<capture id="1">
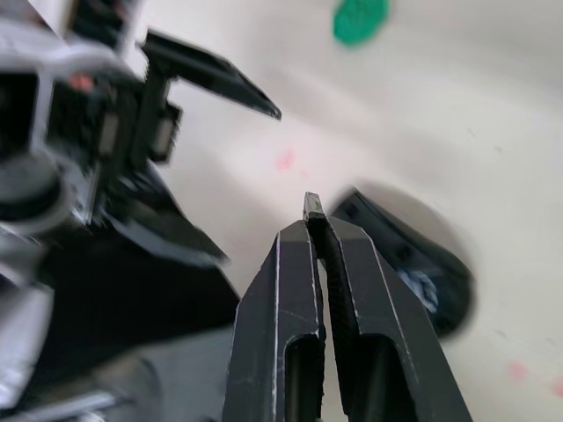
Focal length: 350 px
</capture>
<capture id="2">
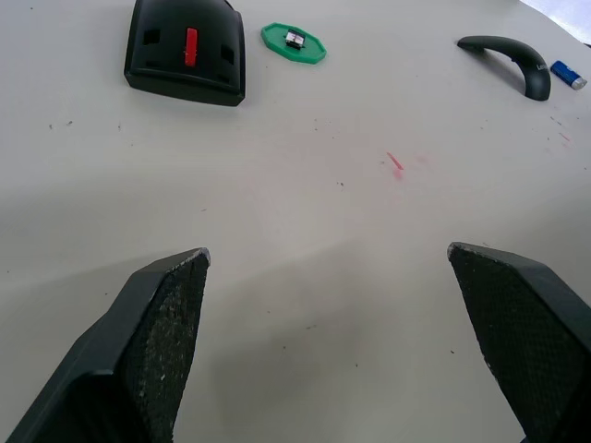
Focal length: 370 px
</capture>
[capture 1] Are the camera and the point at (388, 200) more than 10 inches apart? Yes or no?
No
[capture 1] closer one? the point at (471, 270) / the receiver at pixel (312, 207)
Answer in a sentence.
Out of the point at (471, 270) and the receiver at pixel (312, 207), closest to the camera is the receiver at pixel (312, 207).
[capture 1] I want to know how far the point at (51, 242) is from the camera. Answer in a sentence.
From where the picture was taken, the point at (51, 242) is about 11 inches away.
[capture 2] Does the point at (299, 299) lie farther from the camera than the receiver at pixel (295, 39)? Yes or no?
No
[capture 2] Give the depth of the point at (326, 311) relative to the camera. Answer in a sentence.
The scene depth at the point at (326, 311) is 5 inches.
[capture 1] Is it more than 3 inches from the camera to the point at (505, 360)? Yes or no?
Yes
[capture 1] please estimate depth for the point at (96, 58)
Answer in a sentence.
The camera's distance to the point at (96, 58) comes out to 7 inches.
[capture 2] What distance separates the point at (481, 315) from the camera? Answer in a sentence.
The distance from the camera to the point at (481, 315) is 3 inches.
